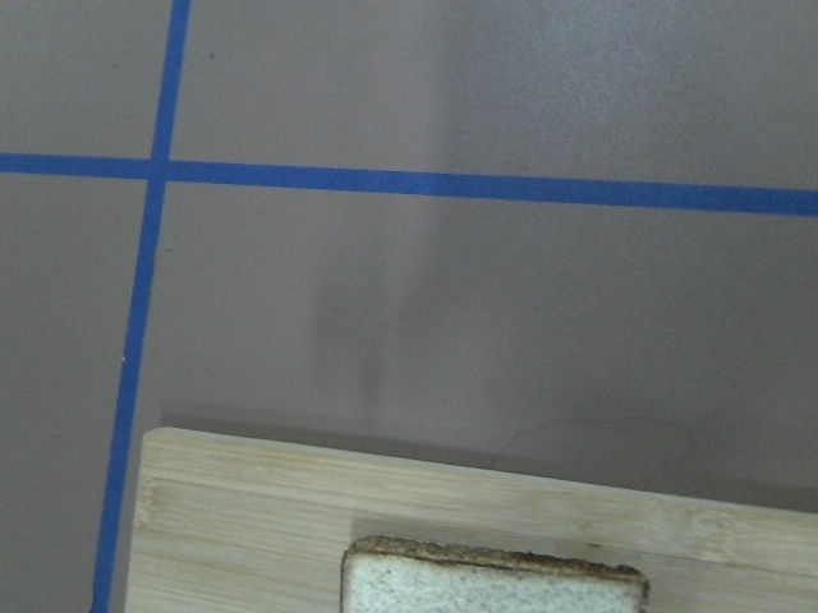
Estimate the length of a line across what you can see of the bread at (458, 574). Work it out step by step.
Actual span ≈ 10.8 cm
Edges: (341, 574), (642, 574)
Apparent span = 642 − 341 = 301 px
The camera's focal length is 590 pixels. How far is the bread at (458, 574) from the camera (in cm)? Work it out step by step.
Distance from the camera = focal length × actual span ÷ apparent span = 590 × 10.8 ÷ 301 = 21.2 cm
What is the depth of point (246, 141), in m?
0.280
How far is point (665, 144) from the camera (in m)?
0.241
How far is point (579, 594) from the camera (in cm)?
20.9
